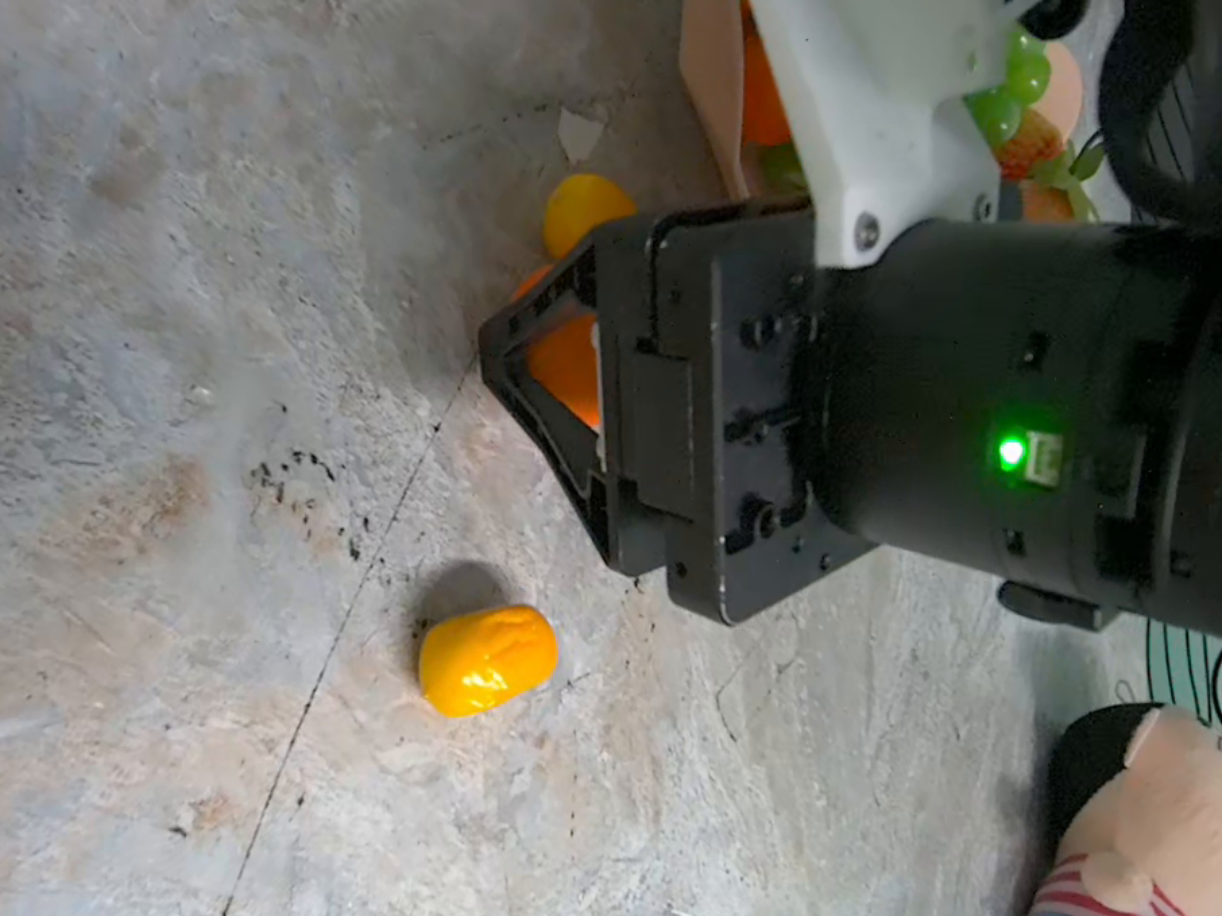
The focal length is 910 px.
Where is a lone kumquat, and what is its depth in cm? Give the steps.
Pixel: (488, 660)
Edge pixels: (417, 673), (558, 648)
Apparent size = √((558 - 417)² + (673 - 648)²) = 143 px
Real size ≈ 3.6 cm
Depth = focal length · real size / apparent size = 910 · 3.6 / 143 = 22.9 cm
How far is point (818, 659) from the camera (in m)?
0.349
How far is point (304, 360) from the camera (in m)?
0.209
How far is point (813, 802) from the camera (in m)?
0.341
